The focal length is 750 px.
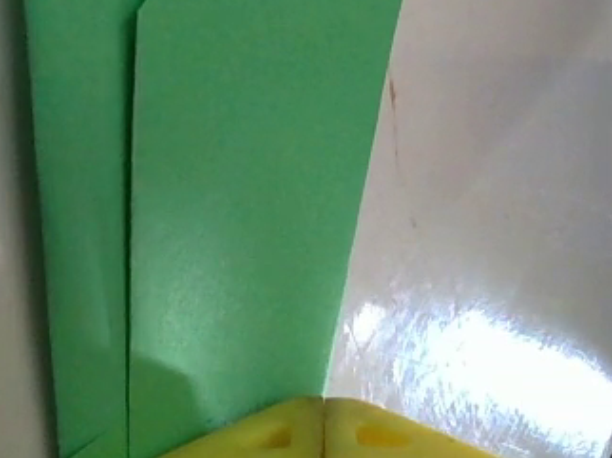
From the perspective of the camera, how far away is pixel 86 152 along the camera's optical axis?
65mm

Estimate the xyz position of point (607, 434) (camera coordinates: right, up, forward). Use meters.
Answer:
(0.109, -0.074, 0.276)

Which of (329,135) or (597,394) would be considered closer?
(329,135)

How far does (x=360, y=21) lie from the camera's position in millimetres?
93

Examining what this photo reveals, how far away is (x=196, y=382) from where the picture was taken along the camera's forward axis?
0.08 meters

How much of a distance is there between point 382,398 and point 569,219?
9.1cm

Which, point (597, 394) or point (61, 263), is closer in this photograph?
point (61, 263)

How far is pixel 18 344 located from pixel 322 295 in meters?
0.04

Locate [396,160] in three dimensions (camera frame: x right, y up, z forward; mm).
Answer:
(14, 10, 113)

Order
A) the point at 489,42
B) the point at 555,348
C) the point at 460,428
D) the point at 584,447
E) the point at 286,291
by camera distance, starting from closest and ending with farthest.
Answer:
the point at 286,291 → the point at 489,42 → the point at 460,428 → the point at 555,348 → the point at 584,447

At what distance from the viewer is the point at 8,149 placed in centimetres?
6.1

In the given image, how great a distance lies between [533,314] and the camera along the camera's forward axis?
0.18 meters

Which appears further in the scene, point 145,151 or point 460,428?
point 460,428

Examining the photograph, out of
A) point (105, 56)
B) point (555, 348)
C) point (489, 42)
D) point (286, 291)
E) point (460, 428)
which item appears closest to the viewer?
point (105, 56)

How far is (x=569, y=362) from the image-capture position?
0.22m

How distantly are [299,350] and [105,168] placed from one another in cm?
4.0

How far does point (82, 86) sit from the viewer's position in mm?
64

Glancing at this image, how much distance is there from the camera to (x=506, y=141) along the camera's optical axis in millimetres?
148

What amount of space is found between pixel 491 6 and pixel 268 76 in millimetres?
66

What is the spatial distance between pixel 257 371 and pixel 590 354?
6.80 inches

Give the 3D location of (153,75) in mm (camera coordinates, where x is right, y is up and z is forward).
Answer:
(-14, 14, 69)

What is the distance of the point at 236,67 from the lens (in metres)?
0.08
